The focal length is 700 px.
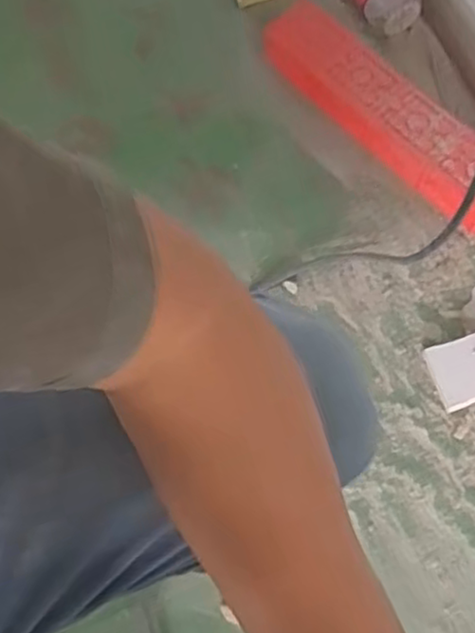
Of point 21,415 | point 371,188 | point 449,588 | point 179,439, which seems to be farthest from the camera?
point 371,188

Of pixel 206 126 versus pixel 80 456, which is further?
pixel 206 126

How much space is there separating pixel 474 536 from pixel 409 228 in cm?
32.5

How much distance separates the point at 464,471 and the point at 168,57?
61.7cm

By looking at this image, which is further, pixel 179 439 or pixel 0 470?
pixel 0 470

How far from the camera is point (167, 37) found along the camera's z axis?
0.900 meters

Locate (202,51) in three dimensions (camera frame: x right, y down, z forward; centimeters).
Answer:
(-4.5, -34.2, 87.6)

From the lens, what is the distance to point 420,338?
753 millimetres

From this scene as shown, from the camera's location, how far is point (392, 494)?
712 mm

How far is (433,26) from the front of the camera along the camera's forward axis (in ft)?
2.725

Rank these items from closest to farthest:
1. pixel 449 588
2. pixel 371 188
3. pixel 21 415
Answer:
pixel 21 415
pixel 449 588
pixel 371 188

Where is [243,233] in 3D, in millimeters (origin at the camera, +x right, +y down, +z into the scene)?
(7, -95, 796)

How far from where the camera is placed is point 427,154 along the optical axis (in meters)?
0.759

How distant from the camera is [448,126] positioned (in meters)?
0.755

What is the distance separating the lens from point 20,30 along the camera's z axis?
93.5cm

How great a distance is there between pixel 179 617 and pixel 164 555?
34.1 centimetres

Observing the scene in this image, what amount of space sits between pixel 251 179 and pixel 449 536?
1.414ft

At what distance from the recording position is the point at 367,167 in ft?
2.597

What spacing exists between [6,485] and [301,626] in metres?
0.165

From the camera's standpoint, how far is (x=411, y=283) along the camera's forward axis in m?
0.765

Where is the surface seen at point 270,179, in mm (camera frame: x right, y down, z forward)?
(39, -159, 803)

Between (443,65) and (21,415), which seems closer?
(21,415)

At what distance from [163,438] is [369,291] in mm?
509
